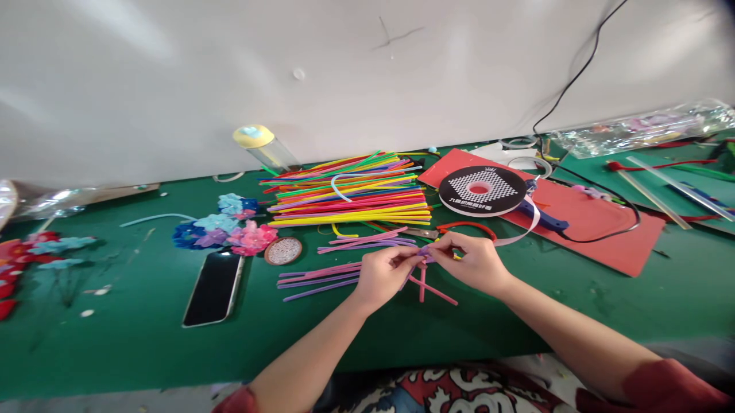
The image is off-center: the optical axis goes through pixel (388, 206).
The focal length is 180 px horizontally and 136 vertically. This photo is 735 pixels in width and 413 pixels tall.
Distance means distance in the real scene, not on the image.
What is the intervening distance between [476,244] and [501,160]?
1.114ft

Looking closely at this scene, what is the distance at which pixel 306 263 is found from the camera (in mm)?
339

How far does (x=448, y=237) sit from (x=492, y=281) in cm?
7.7

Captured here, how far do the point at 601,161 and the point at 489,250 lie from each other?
1.463ft

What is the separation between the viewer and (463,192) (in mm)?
350

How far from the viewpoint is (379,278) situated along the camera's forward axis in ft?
0.712

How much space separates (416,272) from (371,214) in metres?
0.154

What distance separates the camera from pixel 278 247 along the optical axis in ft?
1.180

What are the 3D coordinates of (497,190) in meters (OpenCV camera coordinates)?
(0.204, -0.040, 0.335)

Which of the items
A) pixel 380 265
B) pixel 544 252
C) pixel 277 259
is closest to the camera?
pixel 380 265

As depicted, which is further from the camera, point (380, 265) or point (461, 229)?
point (461, 229)

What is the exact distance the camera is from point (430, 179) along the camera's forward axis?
1.329 ft

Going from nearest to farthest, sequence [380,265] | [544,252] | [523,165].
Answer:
[380,265]
[544,252]
[523,165]

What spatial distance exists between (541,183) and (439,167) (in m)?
0.210

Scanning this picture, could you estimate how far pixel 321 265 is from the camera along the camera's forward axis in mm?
333

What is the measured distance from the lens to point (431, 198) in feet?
1.266

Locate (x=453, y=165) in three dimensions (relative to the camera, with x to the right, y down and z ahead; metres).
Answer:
(0.152, -0.126, 0.418)

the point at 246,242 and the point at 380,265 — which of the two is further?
the point at 246,242

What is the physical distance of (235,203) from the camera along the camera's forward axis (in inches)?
14.50

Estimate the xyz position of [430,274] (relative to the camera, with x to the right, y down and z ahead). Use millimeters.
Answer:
(68, 146, 290)

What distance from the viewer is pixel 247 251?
1.096 feet

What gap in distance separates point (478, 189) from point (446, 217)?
104 millimetres

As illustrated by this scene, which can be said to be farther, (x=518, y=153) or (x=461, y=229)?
(x=518, y=153)
